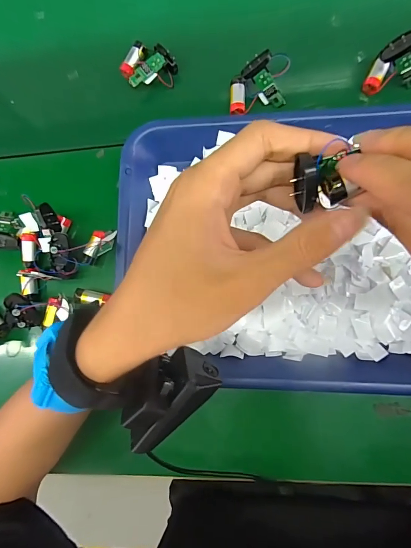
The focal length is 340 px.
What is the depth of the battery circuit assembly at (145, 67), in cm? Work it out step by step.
Edge pixels: (119, 67), (178, 67)
Real size: about 6.3 cm
Size in the image = 178 - 119 = 59 px
Depth = focal length * real size / size in the image = 340 * 6.3 / 59 = 36.3 cm
